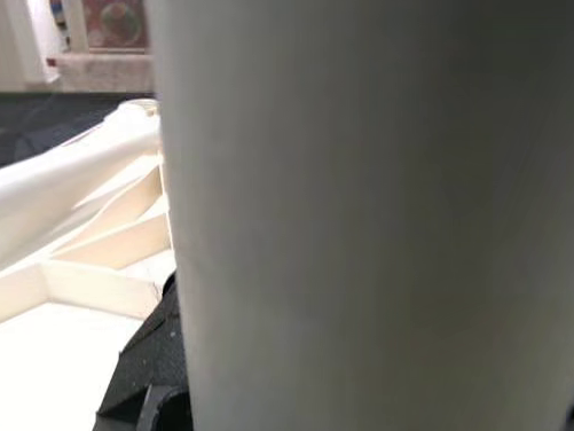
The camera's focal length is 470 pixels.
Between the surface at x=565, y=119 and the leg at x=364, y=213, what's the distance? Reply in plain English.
Roughly 2.1 centimetres in a straight line.
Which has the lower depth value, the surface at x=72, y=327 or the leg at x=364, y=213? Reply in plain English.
That's the leg at x=364, y=213.
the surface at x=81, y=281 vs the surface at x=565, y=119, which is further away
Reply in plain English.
The farther one is the surface at x=81, y=281.
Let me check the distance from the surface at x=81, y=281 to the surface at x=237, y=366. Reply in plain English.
roughly 27.7 centimetres
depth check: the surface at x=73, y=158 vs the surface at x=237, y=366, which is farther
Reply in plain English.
The surface at x=73, y=158 is more distant.
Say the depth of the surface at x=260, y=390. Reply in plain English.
Depth: 6.2 centimetres.
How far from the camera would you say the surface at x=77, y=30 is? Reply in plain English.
Maybe 102.0 centimetres.
